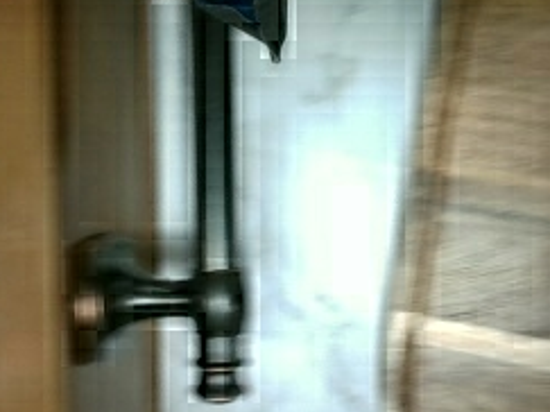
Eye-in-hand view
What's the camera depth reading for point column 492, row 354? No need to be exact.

Estimated at 342mm.

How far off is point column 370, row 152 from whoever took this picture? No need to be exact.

It's about 358mm away.

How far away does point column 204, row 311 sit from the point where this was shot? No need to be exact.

That's 287mm.

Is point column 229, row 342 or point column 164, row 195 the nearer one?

It looks like point column 229, row 342 is nearer.

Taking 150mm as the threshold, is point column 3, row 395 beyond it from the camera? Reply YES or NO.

YES

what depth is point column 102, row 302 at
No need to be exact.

280mm, roughly.

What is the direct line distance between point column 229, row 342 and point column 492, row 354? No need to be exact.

My estimate is 138mm.

